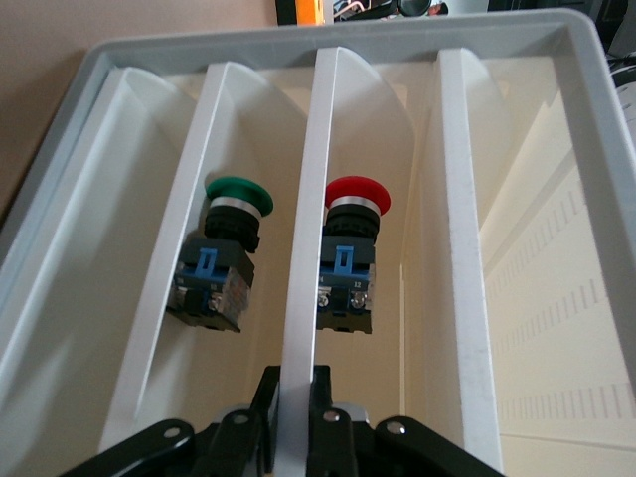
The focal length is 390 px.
Depth of the green-capped button seen at [238, 199] from the viewer (cm)? -> Approx. 20.2 centimetres
Camera-to-red-capped button seen at [356, 199] range (cm)? -> Approx. 20.9 centimetres
I need to know which is nearer the camera, the point at [75, 136] or the point at [296, 256]. -> The point at [296, 256]
The green-capped button seen at [238, 199] from the red-capped button seen at [356, 199], distance (cm)? -> Approx. 6.2 centimetres
